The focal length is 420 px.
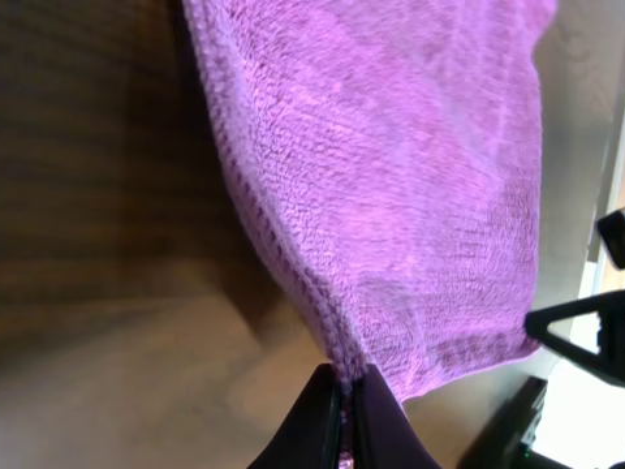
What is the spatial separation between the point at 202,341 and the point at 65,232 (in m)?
0.047

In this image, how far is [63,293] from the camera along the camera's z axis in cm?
8.8

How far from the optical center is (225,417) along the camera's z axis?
129 mm

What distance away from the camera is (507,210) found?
267mm

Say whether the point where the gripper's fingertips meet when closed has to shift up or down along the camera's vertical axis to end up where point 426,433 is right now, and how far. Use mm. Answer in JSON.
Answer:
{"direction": "down", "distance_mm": 87}

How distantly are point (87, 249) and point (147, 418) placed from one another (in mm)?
47

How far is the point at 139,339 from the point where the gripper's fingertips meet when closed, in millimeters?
48

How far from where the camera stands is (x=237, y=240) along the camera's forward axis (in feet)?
0.391

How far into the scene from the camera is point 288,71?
120 millimetres

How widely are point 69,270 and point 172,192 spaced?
0.027 meters

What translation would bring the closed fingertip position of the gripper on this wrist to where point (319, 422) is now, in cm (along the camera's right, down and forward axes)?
(-0.5, -0.5, -2.9)

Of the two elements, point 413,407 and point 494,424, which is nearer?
point 413,407

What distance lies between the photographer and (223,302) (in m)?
0.120

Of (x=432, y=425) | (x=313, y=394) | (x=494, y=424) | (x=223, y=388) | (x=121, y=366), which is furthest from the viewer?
(x=494, y=424)

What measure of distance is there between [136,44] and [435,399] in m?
0.245

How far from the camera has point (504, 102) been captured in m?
0.245

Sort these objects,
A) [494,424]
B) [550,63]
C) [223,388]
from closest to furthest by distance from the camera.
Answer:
[223,388] → [550,63] → [494,424]

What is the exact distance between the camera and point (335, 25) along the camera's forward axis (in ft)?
0.424

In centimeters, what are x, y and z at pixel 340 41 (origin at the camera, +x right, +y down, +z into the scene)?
(0.9, -6.0, 13.2)

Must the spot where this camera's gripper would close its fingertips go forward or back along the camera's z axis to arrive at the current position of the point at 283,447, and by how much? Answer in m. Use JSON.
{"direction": "back", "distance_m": 0.036}

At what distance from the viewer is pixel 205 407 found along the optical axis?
12.2 cm

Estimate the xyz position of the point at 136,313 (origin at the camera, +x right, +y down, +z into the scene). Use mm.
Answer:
(-41, 18, 101)

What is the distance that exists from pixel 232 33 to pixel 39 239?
0.064 meters

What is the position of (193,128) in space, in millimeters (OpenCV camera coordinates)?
(-28, -25, 103)

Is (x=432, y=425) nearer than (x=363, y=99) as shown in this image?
No

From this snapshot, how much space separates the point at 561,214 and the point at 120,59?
1.550 feet

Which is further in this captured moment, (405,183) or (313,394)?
(405,183)
